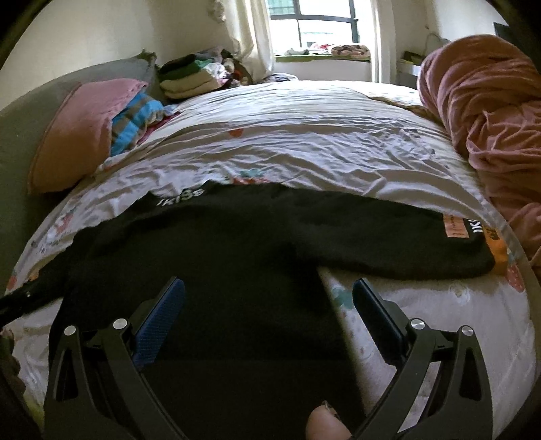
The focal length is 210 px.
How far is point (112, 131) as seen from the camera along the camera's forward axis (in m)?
0.55

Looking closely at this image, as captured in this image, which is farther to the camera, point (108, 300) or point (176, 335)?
point (108, 300)

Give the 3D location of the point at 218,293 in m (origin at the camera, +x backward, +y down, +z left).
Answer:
(-0.217, 0.080, 0.056)

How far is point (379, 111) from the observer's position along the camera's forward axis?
2.111ft

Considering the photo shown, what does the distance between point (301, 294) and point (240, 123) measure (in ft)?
1.94

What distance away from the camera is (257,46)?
5.721 ft

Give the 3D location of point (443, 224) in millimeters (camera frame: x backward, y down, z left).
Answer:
(-234, 4, -266)

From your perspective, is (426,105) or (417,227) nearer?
(417,227)

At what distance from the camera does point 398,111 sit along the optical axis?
0.65m

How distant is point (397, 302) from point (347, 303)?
5.9 centimetres

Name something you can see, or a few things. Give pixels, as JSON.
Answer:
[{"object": "bunched pink blanket", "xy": [490, 112]}]

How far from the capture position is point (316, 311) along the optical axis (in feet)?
0.61

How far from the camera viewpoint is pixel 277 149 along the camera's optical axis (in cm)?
44.0

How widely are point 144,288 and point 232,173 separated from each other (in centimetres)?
27.3

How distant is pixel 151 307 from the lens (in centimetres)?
7.8

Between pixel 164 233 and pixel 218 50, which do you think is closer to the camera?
pixel 164 233

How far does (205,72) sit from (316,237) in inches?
68.53

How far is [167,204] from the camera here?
0.35m
